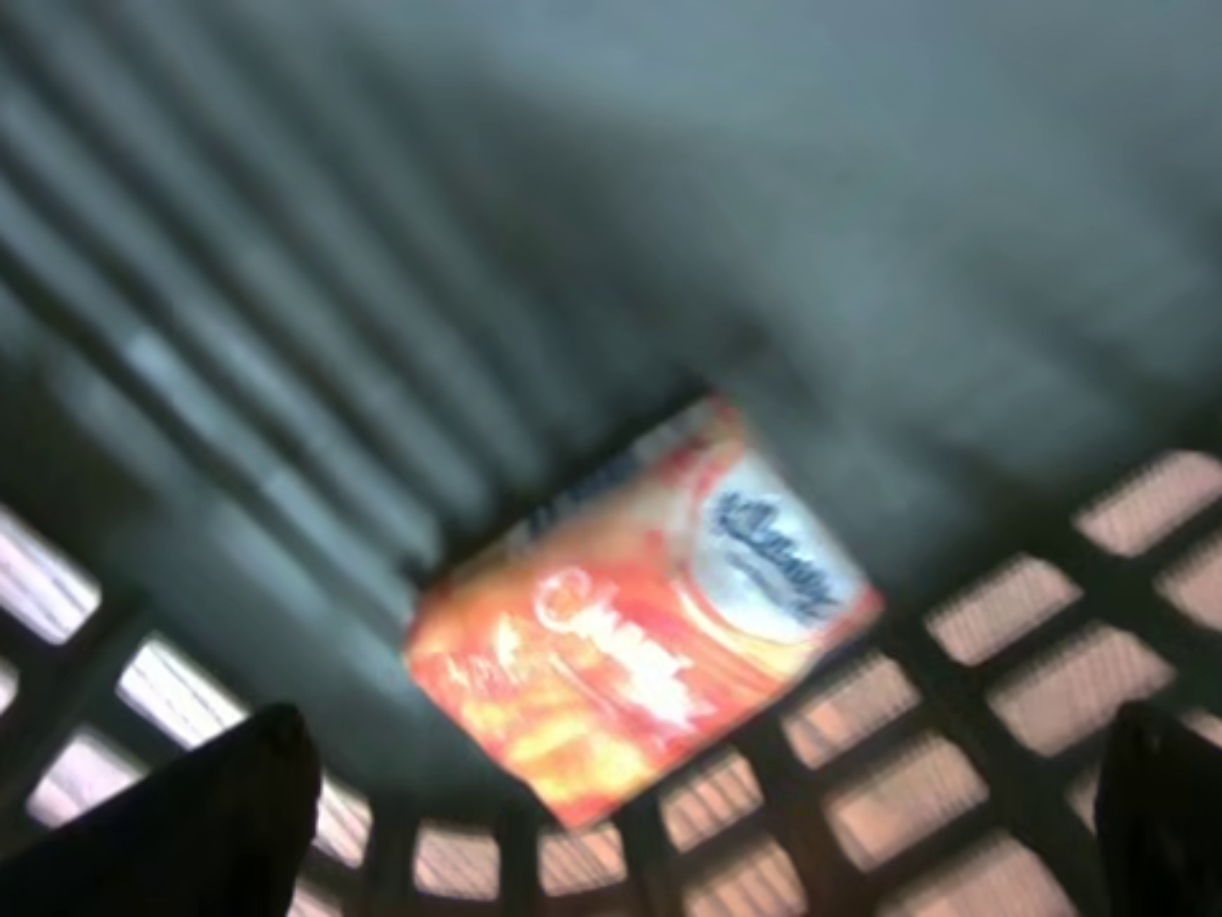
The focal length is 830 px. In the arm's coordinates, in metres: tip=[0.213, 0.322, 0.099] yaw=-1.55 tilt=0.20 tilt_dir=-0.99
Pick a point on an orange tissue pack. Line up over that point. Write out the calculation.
Orange tissue pack: at (630, 625)
Spot straight below the gripper: (608, 548)
Error right in the image ~ 0.003 m
Error up in the image ~ -0.013 m
Image right, in the arm's axes = (cos(yaw), sin(yaw)) = (cos(-1.55), sin(-1.55)) = (0.021, -1.000)
Image up, in the arm's axes = (-sin(yaw), cos(yaw)) = (1.000, 0.021)
Move = error right * image right + error up * image up = 0.003 * (0.021, -1.000) + (-0.013) * (1.000, 0.021) = (-0.013, -0.003) m
Goal = tip + move = (0.213, 0.322) + (-0.013, -0.003) = (0.200, 0.319) m
Distance to move = sqrt((-0.013)**2 + (-0.003)**2) = 0.013 m
Lined up before moving (within 0.02 m)? 0.013 < 0.02, so yes
